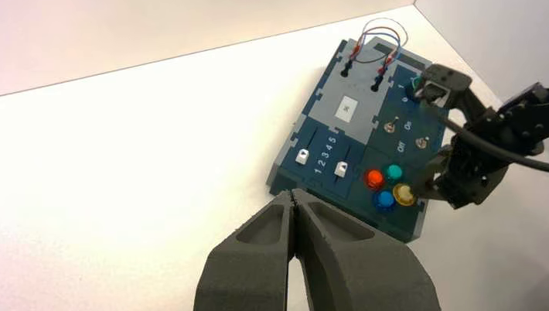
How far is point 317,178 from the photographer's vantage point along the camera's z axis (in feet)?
1.514

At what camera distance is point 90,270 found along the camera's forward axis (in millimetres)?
434

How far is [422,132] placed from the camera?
0.534m

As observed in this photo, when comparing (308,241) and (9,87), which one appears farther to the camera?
(9,87)

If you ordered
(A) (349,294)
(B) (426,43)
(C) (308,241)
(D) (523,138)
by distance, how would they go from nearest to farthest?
(A) (349,294) < (C) (308,241) < (D) (523,138) < (B) (426,43)

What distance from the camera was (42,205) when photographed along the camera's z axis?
46.0 cm

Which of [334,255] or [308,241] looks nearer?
[334,255]

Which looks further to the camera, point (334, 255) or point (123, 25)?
point (123, 25)

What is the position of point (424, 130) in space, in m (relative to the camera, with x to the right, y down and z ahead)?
(0.239, -0.041, 0.537)

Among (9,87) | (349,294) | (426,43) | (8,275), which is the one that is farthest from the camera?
(426,43)

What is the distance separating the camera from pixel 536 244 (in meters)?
0.574

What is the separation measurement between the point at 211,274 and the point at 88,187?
19.01 inches

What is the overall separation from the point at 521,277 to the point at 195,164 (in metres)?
0.550

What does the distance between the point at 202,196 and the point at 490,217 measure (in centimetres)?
49.0

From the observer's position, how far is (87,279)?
429mm

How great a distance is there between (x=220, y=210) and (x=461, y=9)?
688 mm

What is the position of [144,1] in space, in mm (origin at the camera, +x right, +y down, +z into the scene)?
(-199, -238, 504)

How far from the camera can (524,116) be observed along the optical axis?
312 millimetres

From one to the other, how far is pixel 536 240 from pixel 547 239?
2.3cm

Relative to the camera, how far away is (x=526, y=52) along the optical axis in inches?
25.77

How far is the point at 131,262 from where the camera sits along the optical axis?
1.469 feet

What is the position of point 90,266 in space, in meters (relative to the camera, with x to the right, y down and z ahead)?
(-0.241, 0.145, 0.436)

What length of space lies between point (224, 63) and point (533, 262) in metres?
0.634
